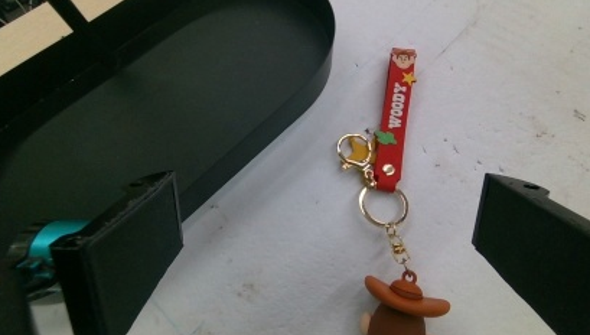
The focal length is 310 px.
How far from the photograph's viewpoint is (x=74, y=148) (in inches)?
8.53

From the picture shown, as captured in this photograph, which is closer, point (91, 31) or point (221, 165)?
point (221, 165)

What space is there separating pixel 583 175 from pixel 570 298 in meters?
0.185

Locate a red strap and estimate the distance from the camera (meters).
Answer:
(394, 117), 0.209 meters

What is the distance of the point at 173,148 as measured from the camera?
0.703ft

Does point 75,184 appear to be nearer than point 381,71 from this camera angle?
Yes

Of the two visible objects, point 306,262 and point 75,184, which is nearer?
point 306,262

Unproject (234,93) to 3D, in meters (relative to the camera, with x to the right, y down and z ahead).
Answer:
(-0.045, -0.055, 0.230)

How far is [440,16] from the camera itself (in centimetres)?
25.5

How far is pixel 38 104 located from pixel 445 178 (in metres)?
0.293

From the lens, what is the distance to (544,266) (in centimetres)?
7.1

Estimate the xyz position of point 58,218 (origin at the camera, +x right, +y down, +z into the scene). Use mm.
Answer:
(-150, 33, 197)

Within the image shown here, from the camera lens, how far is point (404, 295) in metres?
0.147

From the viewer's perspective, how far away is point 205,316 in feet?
0.567

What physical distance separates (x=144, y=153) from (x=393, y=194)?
0.550ft

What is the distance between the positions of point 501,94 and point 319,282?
0.184 m

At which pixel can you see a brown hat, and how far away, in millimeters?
(404, 303), 144 millimeters

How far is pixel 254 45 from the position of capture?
248mm

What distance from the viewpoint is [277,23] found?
0.840 feet

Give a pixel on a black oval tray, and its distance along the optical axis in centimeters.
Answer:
[170,87], 23.5 centimeters
